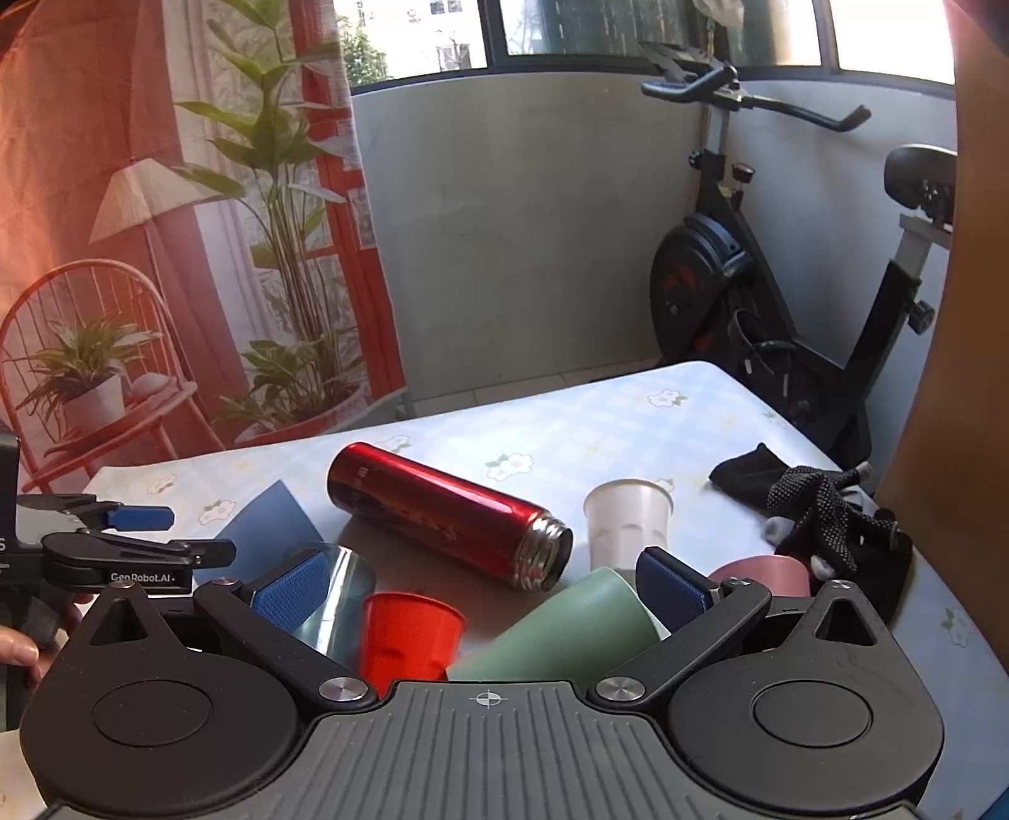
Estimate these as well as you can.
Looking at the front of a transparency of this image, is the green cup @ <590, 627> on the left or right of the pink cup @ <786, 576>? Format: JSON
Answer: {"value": "left"}
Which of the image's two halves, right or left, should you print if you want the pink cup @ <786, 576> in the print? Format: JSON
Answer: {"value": "right"}
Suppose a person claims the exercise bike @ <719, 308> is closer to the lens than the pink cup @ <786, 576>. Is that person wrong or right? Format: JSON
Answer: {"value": "wrong"}
